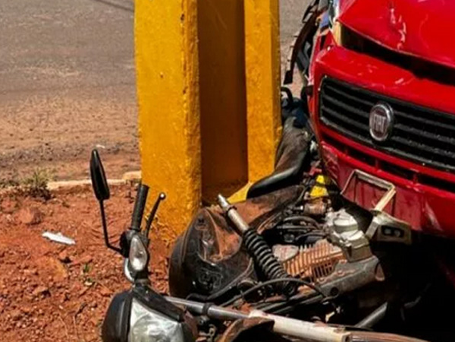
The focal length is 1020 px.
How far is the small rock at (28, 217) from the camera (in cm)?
510.2
